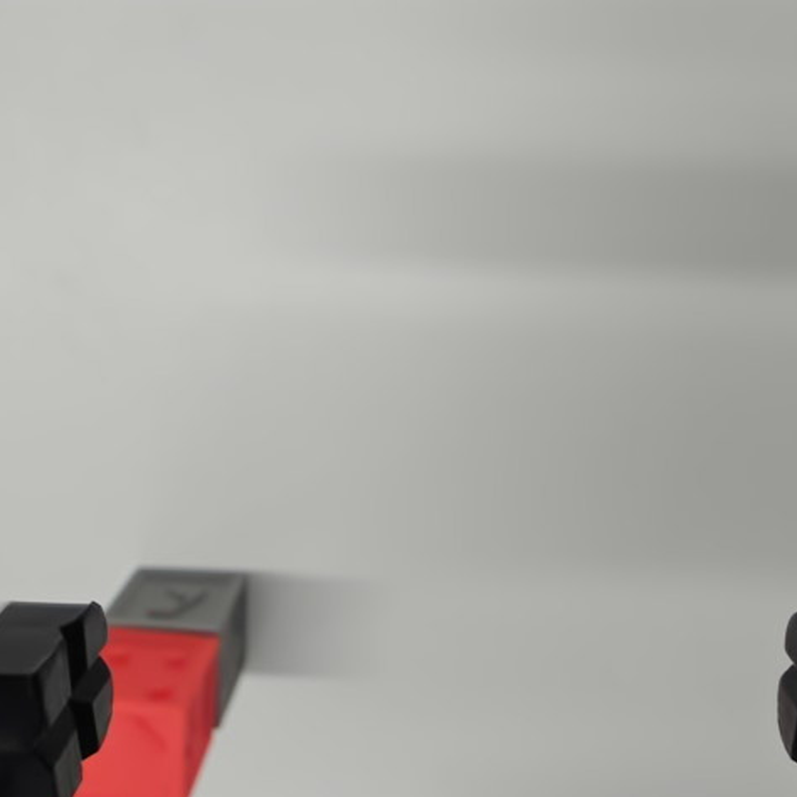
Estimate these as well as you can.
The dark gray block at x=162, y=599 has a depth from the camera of 40.2 cm.
